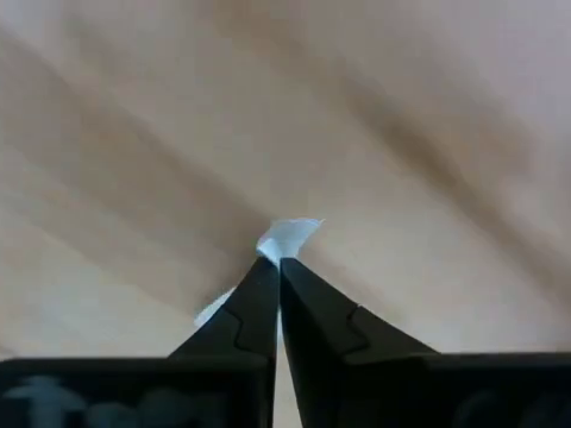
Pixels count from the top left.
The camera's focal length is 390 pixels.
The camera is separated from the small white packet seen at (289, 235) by 11.2 centimetres.
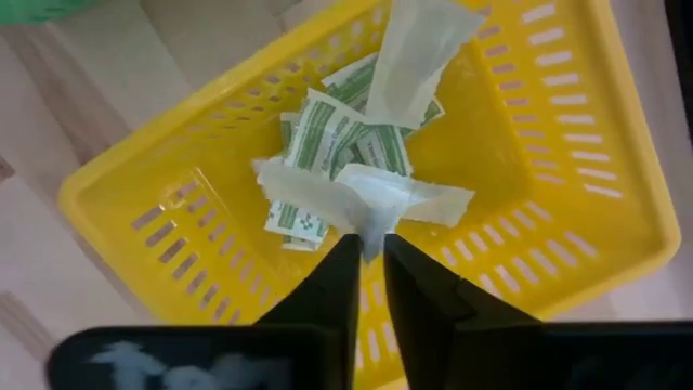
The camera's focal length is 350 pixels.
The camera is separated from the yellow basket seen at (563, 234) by 13.1 centimetres.
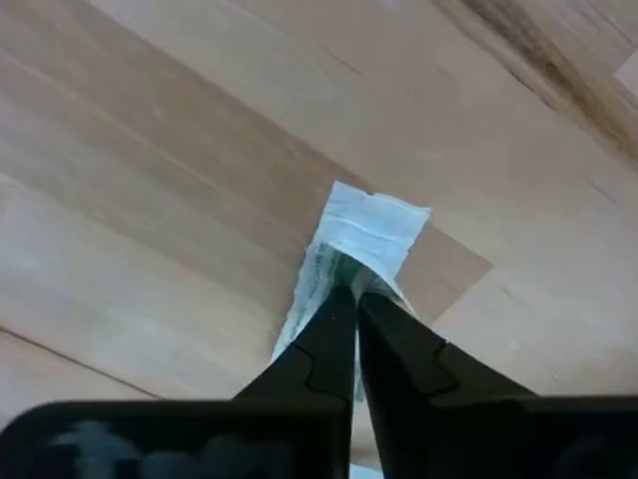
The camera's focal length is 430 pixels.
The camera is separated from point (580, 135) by 8.3 centimetres.
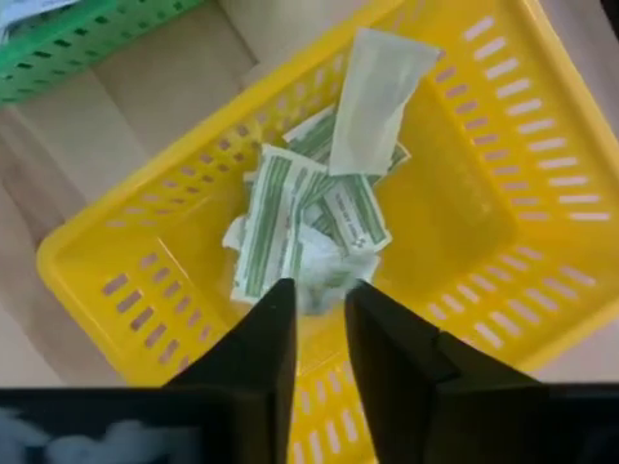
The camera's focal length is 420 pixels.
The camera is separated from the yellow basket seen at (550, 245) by 15.8 centimetres.
